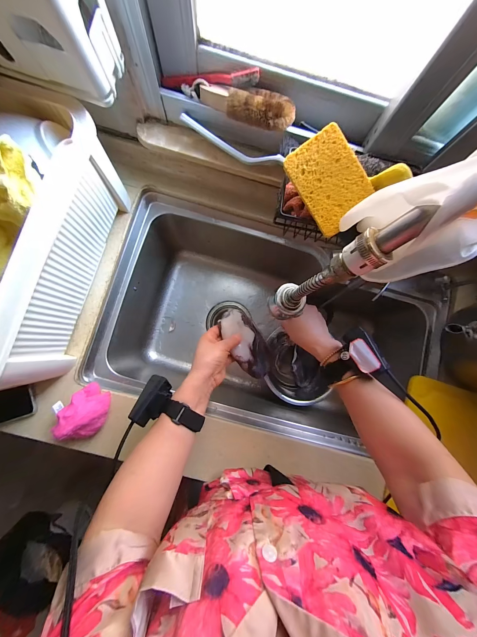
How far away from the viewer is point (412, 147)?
37.0 cm

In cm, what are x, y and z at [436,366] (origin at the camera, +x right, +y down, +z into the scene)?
(44.4, 10.7, 53.4)

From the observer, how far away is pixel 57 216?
31.6cm

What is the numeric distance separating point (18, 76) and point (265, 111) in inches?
12.91

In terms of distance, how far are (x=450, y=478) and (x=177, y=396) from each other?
327mm

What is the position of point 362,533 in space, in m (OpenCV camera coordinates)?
(0.115, 0.200, 0.221)

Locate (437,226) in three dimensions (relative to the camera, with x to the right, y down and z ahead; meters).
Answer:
(0.137, -0.063, 0.163)

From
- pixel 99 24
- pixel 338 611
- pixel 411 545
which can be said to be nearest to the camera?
pixel 338 611

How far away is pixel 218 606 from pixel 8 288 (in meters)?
0.38

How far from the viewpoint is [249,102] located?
1.150 ft

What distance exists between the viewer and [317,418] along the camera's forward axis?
62.9cm

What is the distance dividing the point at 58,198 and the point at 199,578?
0.44 metres

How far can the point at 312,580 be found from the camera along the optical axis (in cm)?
18.2

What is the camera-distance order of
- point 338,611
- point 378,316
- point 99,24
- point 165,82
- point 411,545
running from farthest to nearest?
point 378,316
point 165,82
point 99,24
point 411,545
point 338,611

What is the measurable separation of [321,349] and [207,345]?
18.4 centimetres

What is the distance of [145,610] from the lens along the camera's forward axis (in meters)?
0.19

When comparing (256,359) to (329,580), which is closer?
(329,580)

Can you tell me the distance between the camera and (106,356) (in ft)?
1.64

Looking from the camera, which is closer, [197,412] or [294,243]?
[197,412]

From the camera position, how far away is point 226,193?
1.708 ft

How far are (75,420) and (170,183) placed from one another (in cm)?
49.2

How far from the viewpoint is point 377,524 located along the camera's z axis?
0.22 m

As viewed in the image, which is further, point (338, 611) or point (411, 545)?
point (411, 545)
